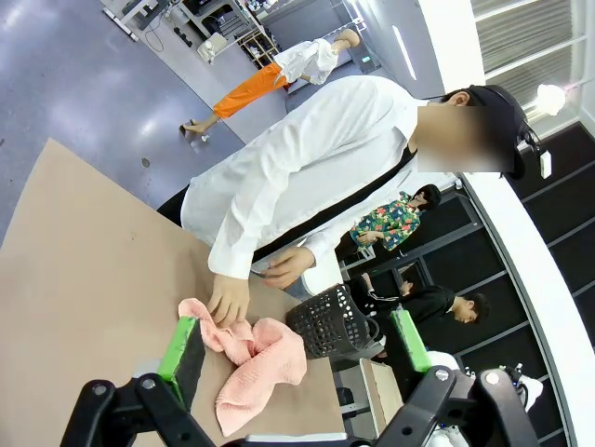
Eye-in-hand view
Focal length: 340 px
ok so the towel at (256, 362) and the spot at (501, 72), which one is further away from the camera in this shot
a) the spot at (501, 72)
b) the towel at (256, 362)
a
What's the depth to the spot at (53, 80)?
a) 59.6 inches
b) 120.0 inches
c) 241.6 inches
a
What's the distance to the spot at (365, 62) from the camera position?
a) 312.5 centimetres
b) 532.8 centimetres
b
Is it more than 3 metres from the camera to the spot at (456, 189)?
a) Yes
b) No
a
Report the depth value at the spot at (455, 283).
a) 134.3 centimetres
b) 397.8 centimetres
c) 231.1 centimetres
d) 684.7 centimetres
b
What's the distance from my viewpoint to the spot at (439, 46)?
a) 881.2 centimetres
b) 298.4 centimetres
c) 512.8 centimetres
b
